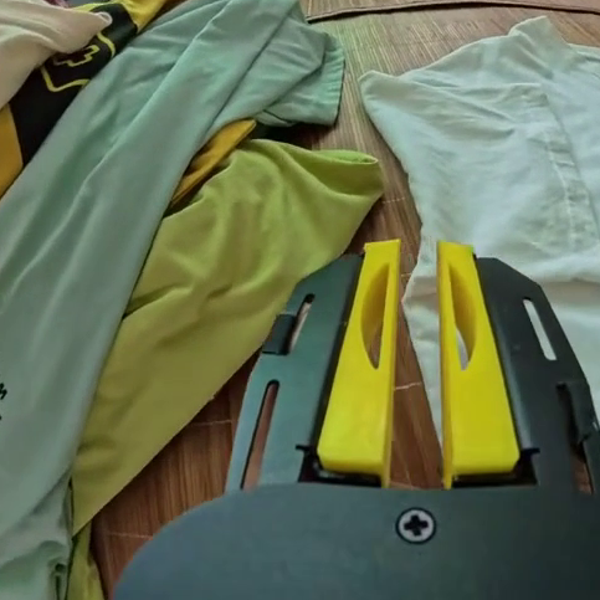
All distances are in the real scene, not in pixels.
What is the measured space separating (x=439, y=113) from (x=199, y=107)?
24.8cm

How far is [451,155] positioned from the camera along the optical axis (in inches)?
11.72

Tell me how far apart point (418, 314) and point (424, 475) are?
0.115 m

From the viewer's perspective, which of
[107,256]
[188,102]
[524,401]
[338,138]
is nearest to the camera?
[524,401]

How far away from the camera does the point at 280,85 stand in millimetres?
354

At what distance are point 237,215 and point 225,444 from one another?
175 mm

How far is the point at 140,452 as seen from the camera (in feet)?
0.851

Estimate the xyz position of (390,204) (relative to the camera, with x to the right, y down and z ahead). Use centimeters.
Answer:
(8.3, -9.0, 31.5)

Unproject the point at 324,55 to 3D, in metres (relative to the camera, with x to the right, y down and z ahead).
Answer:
(0.014, -0.358, 0.445)

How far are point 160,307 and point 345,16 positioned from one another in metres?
0.598

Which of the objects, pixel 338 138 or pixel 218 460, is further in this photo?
pixel 338 138

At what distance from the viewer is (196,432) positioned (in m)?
0.276

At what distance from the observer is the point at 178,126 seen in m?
0.278

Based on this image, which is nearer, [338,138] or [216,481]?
[216,481]

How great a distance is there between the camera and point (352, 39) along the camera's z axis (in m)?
0.471

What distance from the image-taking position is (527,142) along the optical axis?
279mm

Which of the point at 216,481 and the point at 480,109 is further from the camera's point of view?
the point at 480,109

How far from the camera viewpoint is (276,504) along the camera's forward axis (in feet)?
0.188

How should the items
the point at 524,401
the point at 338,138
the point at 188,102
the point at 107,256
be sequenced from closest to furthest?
the point at 524,401
the point at 107,256
the point at 188,102
the point at 338,138

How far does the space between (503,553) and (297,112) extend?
41.3 cm

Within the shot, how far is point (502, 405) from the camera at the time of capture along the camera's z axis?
66 mm

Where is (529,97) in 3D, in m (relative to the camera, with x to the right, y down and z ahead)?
(0.263, -0.245, 0.309)

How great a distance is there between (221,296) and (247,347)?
42 millimetres
